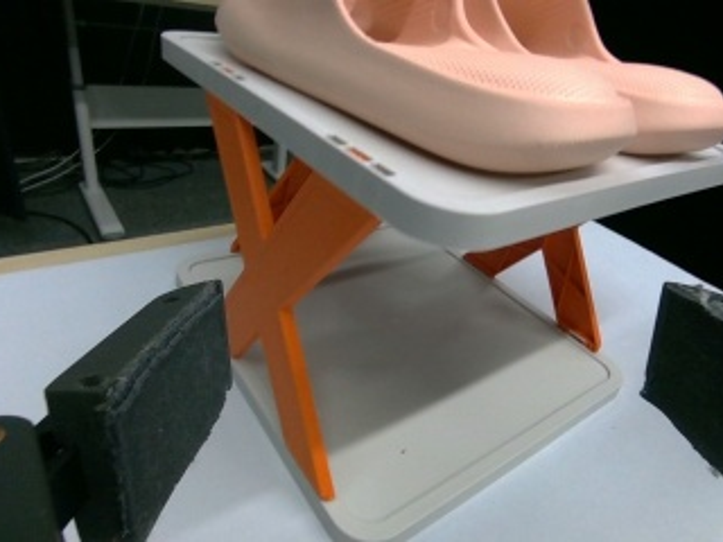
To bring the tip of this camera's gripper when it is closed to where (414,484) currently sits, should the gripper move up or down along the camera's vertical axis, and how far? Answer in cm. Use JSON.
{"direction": "down", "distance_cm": 10.1}

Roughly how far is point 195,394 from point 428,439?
21.7 centimetres

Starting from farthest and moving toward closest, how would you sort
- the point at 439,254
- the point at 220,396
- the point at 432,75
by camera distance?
1. the point at 439,254
2. the point at 432,75
3. the point at 220,396

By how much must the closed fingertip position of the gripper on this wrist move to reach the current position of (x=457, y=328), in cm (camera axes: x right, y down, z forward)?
(5.4, 3.5, 25.0)

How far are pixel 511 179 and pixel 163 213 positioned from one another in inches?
71.75

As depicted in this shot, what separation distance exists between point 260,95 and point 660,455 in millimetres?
311

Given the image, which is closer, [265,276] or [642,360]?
[265,276]

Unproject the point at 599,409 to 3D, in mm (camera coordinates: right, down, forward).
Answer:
(163, 95, 324)

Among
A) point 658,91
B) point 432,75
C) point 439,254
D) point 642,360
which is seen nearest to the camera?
point 432,75

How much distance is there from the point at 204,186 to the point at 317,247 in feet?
6.547

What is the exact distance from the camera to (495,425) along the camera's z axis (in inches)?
11.34

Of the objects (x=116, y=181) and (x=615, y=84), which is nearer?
(x=615, y=84)

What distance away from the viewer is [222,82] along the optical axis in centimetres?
22.5

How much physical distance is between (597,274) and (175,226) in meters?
1.549

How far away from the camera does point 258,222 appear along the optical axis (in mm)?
226

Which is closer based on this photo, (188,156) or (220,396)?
(220,396)

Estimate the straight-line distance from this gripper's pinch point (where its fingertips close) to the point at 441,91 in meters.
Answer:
0.085

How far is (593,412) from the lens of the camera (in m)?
0.319

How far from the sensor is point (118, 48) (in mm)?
1804

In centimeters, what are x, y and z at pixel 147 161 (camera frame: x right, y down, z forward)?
(-91.5, -47.2, 217.6)

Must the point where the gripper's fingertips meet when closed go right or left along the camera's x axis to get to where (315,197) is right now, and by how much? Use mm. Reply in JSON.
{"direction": "left", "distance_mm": 34}

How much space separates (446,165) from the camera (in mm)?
174

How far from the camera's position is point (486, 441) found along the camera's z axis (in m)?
0.277

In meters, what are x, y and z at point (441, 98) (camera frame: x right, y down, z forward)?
(0.027, -0.058, 0.163)

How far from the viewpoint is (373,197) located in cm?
14.8

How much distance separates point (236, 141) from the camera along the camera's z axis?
0.226 metres

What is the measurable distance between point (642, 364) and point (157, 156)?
2237 mm
